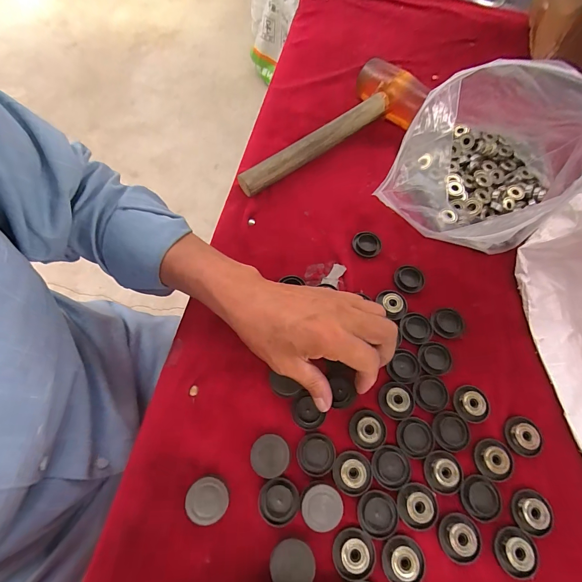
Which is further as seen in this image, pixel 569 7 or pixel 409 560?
pixel 569 7

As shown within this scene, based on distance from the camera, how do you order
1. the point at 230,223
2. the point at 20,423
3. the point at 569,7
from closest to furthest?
the point at 20,423 → the point at 230,223 → the point at 569,7

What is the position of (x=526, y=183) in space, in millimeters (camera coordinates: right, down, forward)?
(298, -136, 422)

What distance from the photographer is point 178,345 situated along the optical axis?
32.7cm

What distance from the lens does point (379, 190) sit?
35.3 cm

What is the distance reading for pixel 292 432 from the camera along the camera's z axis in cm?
29.6

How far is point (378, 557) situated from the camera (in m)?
0.261

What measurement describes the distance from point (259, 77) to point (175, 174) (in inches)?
24.18

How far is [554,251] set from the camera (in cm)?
37.8

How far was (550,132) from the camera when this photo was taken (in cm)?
36.1

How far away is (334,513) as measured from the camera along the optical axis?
261 millimetres

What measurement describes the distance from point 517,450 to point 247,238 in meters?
0.337

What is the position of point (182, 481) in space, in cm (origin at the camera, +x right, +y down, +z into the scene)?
(-9.1, 16.0, 28.0)

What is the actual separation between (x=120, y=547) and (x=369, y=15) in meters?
0.817

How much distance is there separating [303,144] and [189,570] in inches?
16.91

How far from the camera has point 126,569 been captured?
0.252 metres

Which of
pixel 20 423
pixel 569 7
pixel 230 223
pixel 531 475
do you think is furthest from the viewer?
pixel 569 7

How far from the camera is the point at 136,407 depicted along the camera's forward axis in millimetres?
399

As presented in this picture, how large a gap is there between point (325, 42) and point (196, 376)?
1.820 ft

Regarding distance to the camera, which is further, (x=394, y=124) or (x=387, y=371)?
(x=394, y=124)

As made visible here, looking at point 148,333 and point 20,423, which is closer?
point 20,423

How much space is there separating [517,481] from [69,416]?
41.6cm

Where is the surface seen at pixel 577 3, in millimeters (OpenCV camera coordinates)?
(380, -382, 443)
